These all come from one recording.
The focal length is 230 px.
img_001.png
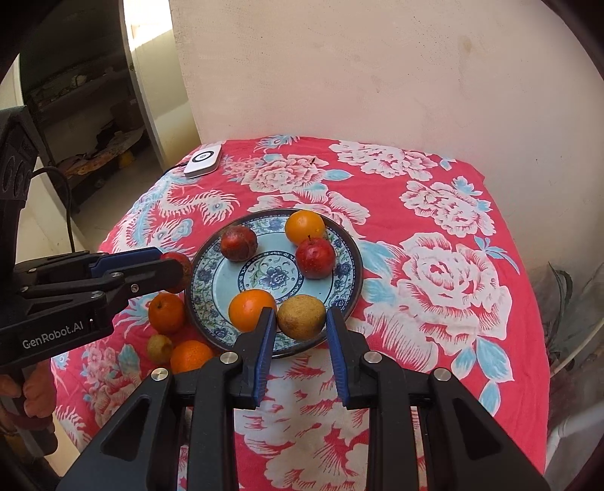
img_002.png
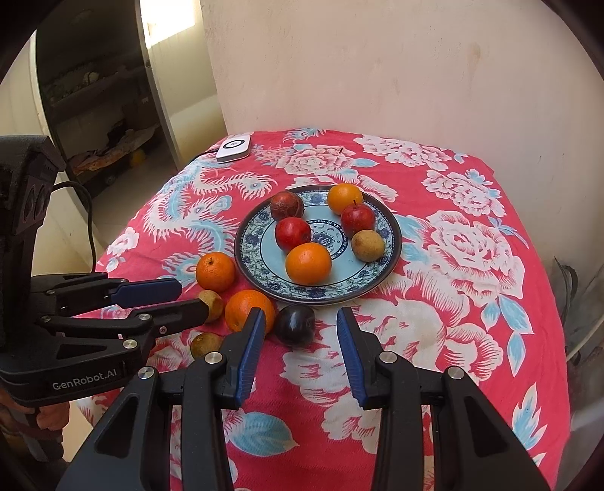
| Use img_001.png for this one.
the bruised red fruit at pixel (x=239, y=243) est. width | 3 cm |
